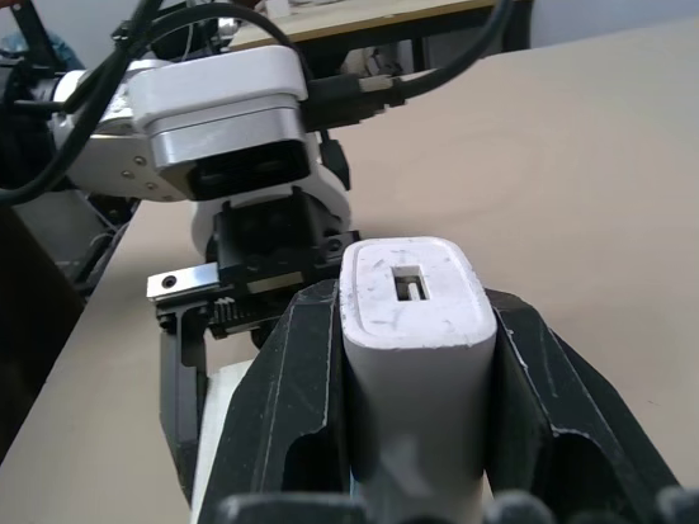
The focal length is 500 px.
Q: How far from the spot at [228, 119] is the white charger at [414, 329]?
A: Straight line: 0.091 m.
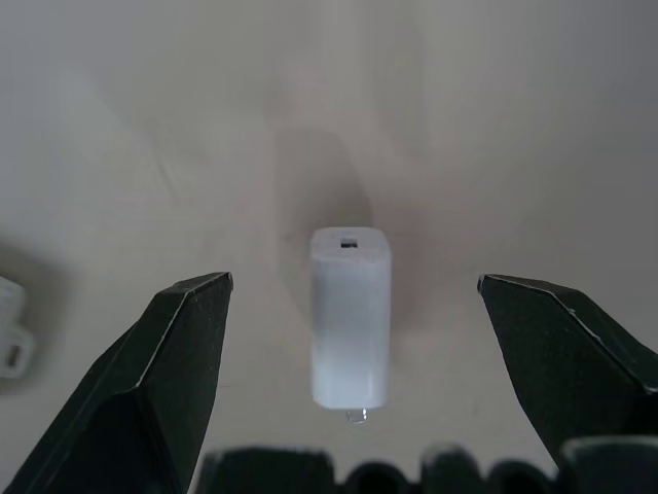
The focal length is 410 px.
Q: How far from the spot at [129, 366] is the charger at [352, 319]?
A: Straight line: 0.065 m.
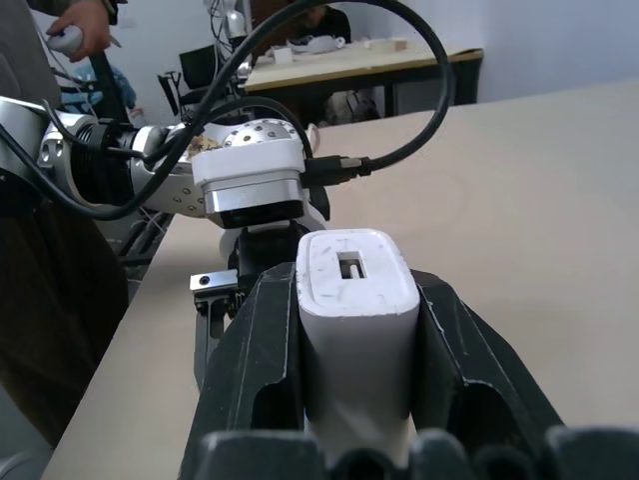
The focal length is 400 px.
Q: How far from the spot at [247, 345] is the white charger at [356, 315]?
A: Straight line: 0.019 m.
